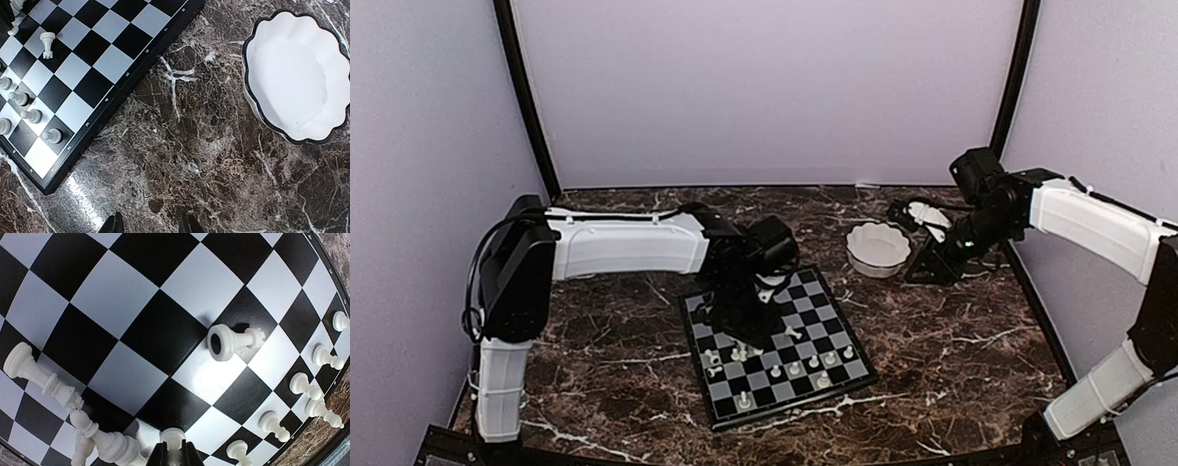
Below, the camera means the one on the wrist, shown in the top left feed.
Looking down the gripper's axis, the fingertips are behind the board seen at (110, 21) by 0.20 m.
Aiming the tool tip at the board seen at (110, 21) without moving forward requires 0.05 m left and 0.07 m up.
